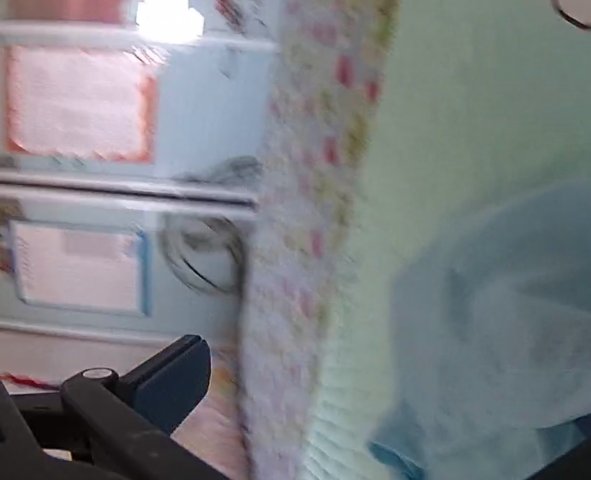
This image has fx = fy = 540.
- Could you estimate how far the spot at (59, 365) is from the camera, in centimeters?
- 219.1 centimeters
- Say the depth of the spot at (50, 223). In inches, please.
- 85.2 inches
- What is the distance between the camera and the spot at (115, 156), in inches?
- 81.7 inches
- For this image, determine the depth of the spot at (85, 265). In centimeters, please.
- 227.8 centimeters
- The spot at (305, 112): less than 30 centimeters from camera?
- no
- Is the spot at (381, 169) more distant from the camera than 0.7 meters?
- no
